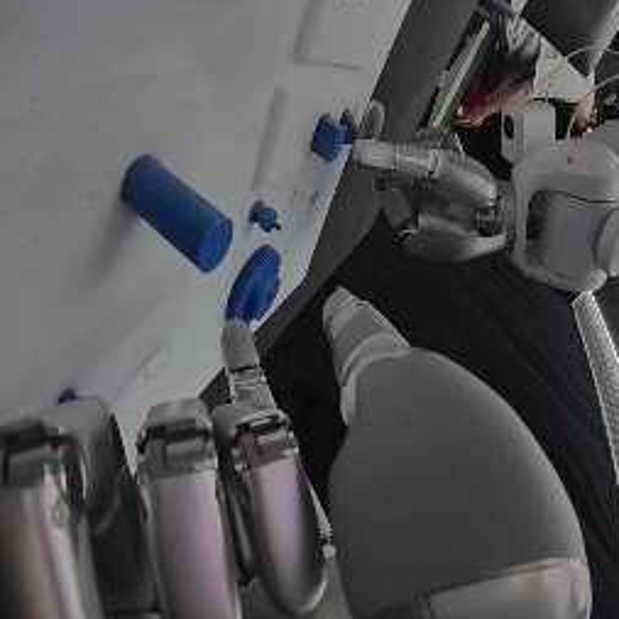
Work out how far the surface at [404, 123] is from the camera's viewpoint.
51.5 cm
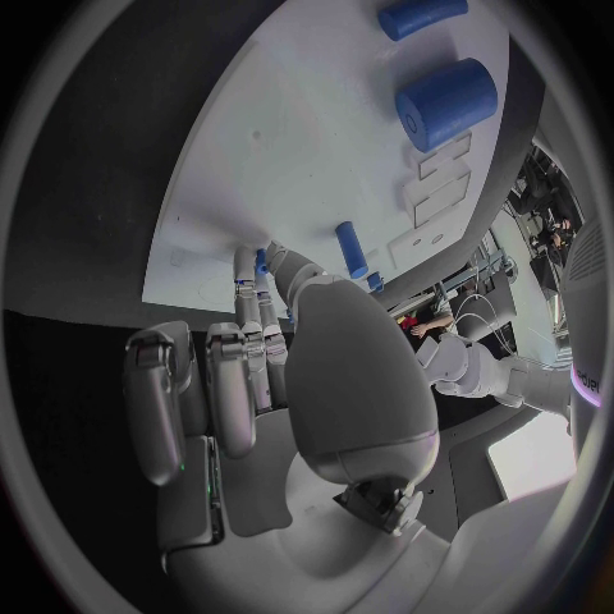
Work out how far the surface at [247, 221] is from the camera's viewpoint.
10.5 cm
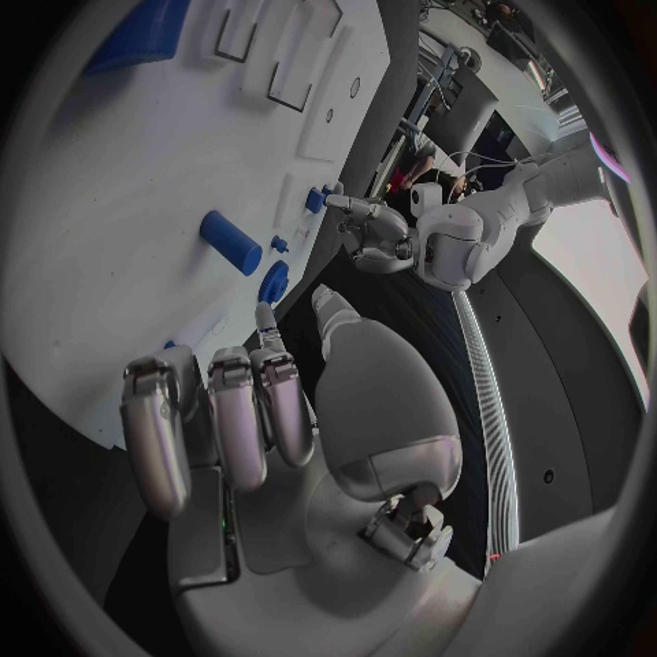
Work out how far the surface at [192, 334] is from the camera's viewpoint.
12.7 cm
